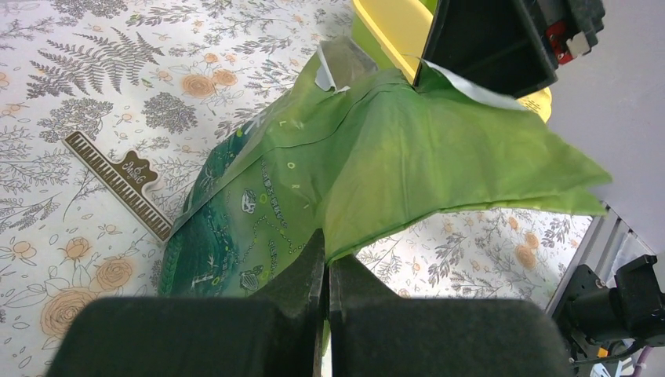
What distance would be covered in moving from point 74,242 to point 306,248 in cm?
28.8

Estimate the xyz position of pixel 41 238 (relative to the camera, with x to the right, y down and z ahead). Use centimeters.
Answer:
(-25.4, 4.0, 28.9)

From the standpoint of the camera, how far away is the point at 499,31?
0.157 meters

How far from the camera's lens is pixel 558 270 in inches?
20.74

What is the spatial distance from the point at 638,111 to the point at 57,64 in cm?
86.7

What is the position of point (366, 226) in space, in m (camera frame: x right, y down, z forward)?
(0.010, 0.011, 0.107)

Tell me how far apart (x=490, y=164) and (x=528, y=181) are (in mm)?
12

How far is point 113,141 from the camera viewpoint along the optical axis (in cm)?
35.6

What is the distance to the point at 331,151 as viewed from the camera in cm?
16.6

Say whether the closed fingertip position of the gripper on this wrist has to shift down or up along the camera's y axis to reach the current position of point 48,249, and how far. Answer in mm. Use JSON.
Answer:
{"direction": "down", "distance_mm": 31}

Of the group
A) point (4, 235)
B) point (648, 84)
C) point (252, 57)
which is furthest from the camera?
point (648, 84)

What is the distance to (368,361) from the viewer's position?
1.20 inches

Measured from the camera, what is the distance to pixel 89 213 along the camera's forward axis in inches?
12.34

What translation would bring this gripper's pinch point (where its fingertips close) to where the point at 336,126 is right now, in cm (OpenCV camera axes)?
(0.3, -5.2, 2.1)

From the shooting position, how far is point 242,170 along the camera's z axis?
18.8 cm

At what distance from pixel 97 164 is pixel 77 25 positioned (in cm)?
21.1

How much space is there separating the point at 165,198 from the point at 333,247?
298mm

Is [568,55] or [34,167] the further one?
[34,167]

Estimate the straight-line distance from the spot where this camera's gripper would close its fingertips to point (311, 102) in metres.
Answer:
0.077

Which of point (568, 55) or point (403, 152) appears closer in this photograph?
point (403, 152)

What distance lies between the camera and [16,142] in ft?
1.047

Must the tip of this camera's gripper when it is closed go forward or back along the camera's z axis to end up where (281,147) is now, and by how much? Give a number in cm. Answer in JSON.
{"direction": "forward", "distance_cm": 2.4}

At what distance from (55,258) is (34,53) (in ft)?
0.800

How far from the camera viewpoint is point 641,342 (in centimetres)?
39.5

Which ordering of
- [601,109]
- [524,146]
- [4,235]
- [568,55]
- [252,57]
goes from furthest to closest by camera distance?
[601,109] → [252,57] → [4,235] → [568,55] → [524,146]

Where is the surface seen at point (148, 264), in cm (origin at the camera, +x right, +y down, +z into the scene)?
(-17.3, 6.7, 31.1)

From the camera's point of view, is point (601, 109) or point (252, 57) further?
point (601, 109)
